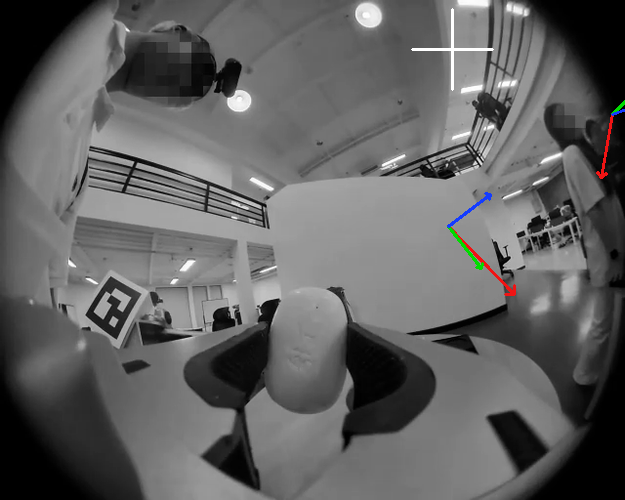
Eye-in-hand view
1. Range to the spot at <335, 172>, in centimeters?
Roughly 525 cm.
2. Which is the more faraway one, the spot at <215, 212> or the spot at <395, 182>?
The spot at <215, 212>.
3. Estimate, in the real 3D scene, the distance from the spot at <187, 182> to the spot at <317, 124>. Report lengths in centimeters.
Roughly 362 cm.
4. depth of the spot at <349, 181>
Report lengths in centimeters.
Roughly 239 cm.
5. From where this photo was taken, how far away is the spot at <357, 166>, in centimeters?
Roughly 510 cm.
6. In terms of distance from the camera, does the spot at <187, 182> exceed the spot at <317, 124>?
No.
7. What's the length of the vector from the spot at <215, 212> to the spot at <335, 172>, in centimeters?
Roughly 450 cm.
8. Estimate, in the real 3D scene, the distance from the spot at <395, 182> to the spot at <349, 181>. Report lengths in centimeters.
Roughly 78 cm.
